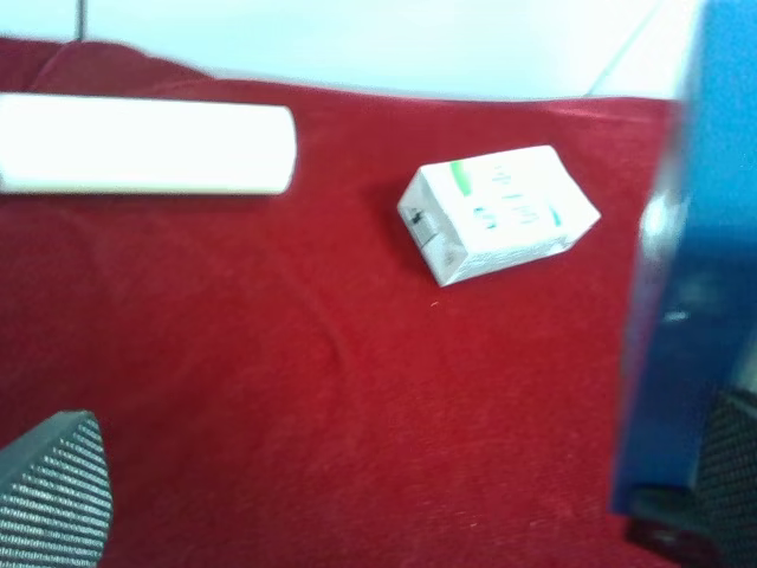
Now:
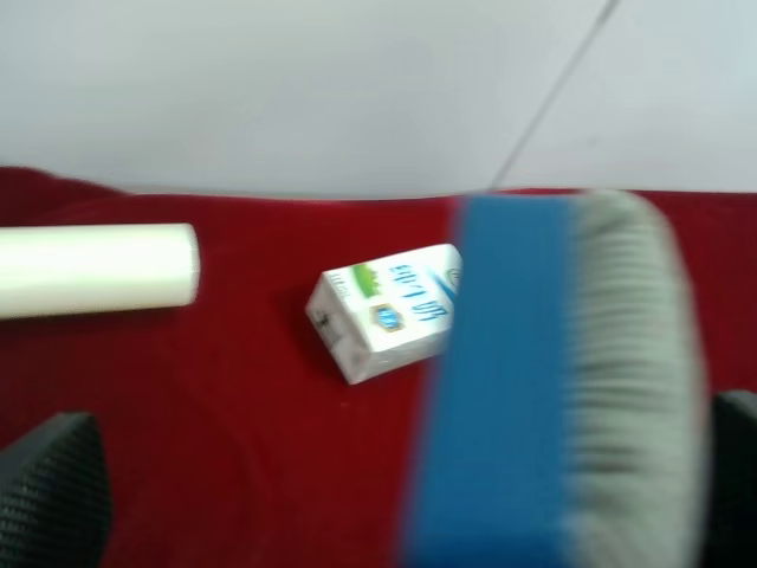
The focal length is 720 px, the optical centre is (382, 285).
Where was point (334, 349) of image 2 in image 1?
[425, 248]
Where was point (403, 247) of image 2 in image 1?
[495, 151]
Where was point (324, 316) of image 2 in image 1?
[417, 214]
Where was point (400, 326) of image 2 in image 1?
[497, 227]
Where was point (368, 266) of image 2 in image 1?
[465, 164]
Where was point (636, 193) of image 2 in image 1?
hidden
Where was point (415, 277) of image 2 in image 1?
[514, 178]
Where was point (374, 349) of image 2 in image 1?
[470, 249]
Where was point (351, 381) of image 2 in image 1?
[442, 283]
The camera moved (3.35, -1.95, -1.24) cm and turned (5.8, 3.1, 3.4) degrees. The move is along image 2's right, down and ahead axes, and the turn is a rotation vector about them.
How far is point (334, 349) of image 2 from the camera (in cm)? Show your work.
Same point in image 1: (425, 248)
Lens distortion: small
Without the rotation = (425, 248) rotated by (-5.8, -3.1, -3.4) degrees = (386, 320)
Disparity in x = 386 − 334 = 52 px
Pixels from centre = 386 − 382 = 4 px
Depth = (focal length × move right − pixels from centre × move ahead) ÷ disparity = (720 × 3.35 − 4 × (-1.24)) ÷ 52 = (2412 − (-4.96)) ÷ 52 = 2416.96 ÷ 52 = 46.5 cm
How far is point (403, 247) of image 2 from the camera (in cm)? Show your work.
Same point in image 1: (495, 151)
Lens distortion: small
Without the rotation = (495, 151) rotated by (-5.8, -3.1, -3.4) degrees = (448, 221)
Disparity in x = 448 − 403 = 45 px
Pixels from centre = 448 − 382 = 66 px
Depth = (focal length × move right − pixels from centre × move ahead) ÷ disparity = (720 × 3.35 − 66 × (-1.24)) ÷ 45 = (2412 − (-81.84)) ÷ 45 = 2493.84 ÷ 45 = 55.4 cm
